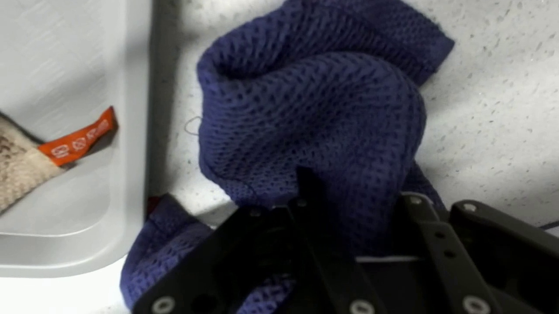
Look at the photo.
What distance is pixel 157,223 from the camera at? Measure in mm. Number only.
172
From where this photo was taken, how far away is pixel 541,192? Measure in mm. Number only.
226
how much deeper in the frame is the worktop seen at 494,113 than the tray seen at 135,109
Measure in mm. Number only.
48
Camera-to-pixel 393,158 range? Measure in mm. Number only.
125
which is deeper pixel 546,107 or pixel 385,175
pixel 546,107
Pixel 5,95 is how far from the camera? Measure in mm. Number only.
135
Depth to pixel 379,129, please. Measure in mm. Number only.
128
